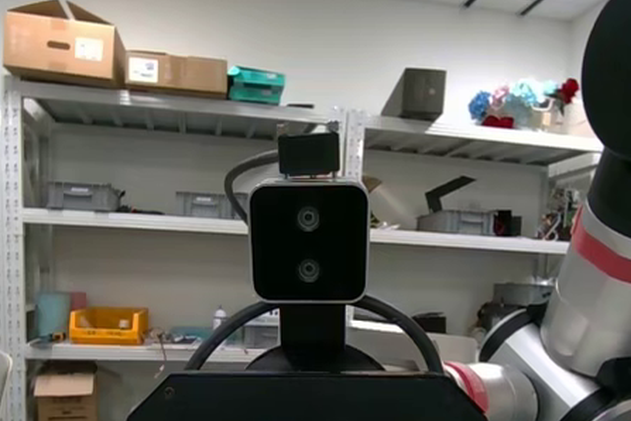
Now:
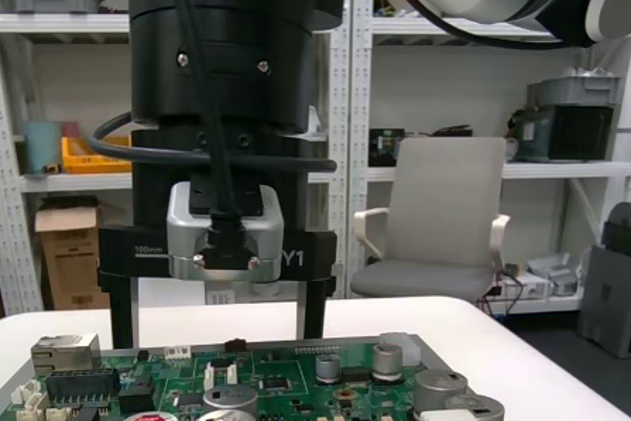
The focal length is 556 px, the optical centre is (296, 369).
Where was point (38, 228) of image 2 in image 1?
[37, 392]
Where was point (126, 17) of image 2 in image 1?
[143, 216]
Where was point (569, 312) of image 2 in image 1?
out of view
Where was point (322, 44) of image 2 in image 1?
hidden
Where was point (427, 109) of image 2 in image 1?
[405, 298]
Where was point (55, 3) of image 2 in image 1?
[83, 202]
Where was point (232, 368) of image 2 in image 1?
out of view
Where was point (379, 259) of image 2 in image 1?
out of view
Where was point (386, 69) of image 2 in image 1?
[369, 264]
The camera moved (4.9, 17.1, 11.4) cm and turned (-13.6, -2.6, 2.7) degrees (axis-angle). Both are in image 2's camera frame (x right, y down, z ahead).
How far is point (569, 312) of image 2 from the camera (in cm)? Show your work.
Match in image 1: out of view, so can't triangulate
Estimated depth: about 283.4 cm
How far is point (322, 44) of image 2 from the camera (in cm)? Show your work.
Match in image 1: hidden, so can't triangulate
Estimated depth: about 233.7 cm
